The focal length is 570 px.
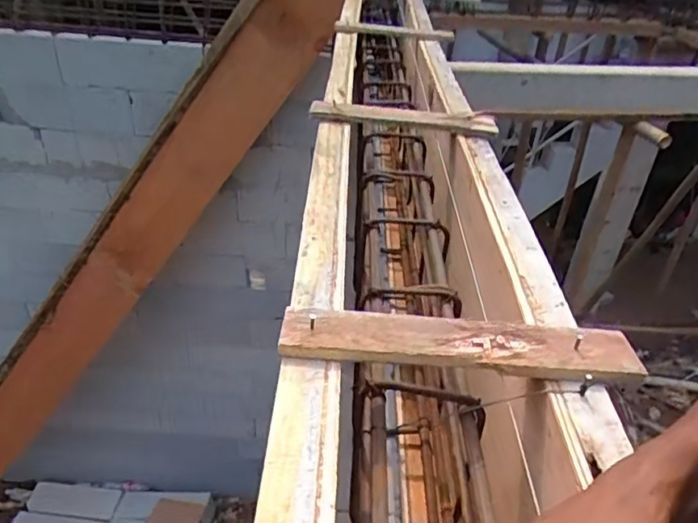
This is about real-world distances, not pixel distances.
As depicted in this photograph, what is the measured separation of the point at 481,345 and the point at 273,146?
1.71 m

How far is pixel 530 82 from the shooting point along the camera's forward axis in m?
2.27

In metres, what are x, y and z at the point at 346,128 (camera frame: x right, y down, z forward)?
(-0.003, -0.196, 0.846)

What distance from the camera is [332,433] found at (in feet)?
1.31

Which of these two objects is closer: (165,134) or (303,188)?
(165,134)

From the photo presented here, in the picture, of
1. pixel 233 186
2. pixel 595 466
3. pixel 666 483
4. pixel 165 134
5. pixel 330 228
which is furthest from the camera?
pixel 233 186

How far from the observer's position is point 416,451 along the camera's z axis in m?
0.74

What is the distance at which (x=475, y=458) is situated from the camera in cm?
45.7

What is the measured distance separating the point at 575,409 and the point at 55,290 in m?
2.63

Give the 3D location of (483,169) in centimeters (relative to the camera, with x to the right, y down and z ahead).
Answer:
(18.1, -12.3, 77.0)

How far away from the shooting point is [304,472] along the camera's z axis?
373 mm

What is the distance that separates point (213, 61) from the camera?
5.812 feet

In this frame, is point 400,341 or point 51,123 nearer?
point 400,341

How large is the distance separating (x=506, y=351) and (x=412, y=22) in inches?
45.48

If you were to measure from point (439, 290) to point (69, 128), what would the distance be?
2345 millimetres

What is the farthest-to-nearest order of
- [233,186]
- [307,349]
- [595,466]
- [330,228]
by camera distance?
[233,186] → [330,228] → [307,349] → [595,466]

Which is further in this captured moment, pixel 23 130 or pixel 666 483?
pixel 23 130

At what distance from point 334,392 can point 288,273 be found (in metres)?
2.23

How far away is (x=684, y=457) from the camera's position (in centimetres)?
27.8

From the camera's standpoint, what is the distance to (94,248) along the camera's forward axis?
2.50m

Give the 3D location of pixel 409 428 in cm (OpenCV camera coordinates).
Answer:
(8.0, 22.3, 76.2)

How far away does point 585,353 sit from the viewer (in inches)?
18.55

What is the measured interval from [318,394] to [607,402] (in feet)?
0.73
